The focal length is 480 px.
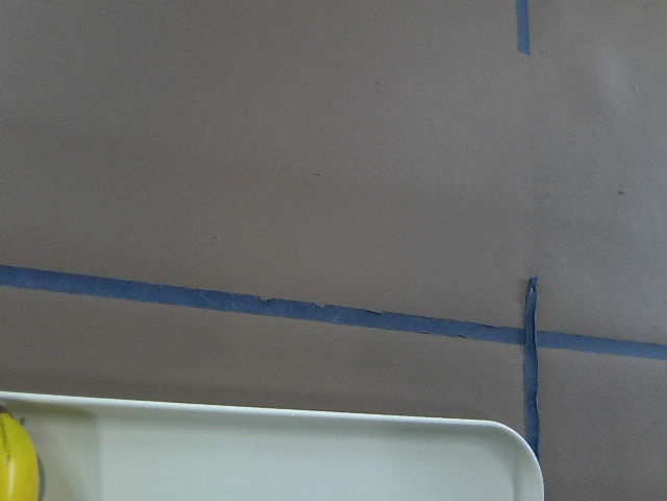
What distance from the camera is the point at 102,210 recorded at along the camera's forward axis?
9.96 inches

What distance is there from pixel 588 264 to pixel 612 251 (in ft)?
0.079

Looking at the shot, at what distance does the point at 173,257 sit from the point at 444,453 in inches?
7.18

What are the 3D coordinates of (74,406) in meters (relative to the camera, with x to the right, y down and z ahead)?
(-0.121, 0.072, 0.226)

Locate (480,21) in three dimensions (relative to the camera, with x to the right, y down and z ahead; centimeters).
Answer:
(10.6, -16.7, 35.0)

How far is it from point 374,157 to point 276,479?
19.1 cm

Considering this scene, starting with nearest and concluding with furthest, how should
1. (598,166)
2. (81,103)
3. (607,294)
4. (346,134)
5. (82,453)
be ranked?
(82,453) < (81,103) < (346,134) < (607,294) < (598,166)

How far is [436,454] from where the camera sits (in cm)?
26.7

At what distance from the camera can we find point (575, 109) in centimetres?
35.4

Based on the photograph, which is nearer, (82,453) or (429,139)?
(82,453)

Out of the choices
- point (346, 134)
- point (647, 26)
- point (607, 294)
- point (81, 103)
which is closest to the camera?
point (81, 103)

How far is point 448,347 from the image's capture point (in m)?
0.286

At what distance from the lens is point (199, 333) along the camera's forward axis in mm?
251

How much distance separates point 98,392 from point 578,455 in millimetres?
273

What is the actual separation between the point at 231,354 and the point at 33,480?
0.324 ft

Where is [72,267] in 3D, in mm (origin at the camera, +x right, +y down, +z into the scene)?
(-131, 7, 243)

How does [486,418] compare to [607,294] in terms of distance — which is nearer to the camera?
[486,418]

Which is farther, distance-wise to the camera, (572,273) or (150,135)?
(572,273)

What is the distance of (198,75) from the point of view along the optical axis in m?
0.284

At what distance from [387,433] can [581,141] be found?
247 mm

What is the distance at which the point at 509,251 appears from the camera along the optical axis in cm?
31.2

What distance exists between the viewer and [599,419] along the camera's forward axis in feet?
0.988

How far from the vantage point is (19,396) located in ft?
0.718
